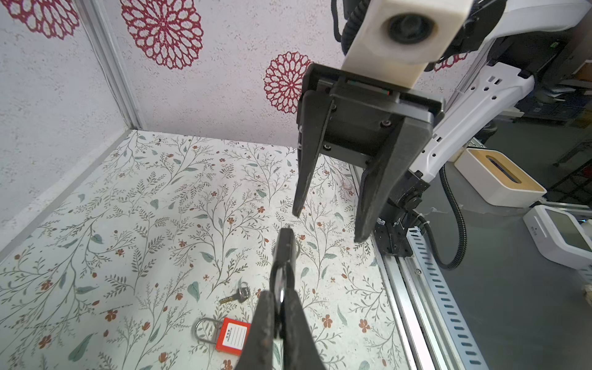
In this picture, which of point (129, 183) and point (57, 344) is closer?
point (57, 344)

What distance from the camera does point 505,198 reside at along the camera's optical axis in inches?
21.96

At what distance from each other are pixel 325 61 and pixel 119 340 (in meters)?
0.714

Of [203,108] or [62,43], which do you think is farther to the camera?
[203,108]

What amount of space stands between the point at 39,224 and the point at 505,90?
0.871 m

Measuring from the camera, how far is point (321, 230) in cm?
47.6

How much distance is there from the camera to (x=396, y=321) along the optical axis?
14.21 inches

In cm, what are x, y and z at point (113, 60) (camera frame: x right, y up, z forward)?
(-47.3, 33.0, 59.6)

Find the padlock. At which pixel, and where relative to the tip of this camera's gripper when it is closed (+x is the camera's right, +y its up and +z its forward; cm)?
[234,336], offset (-6.4, -16.3, 21.5)

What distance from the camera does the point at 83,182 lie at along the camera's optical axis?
51.2cm

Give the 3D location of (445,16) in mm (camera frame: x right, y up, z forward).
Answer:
(68, 63, 84)

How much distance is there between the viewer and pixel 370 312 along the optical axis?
1.204 ft

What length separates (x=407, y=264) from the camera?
1.422 ft

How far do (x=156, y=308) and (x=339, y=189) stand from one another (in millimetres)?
468

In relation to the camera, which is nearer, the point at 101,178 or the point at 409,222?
the point at 409,222

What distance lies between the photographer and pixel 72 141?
0.536 meters

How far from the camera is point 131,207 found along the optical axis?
47.5cm

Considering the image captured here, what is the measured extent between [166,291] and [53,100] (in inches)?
19.61
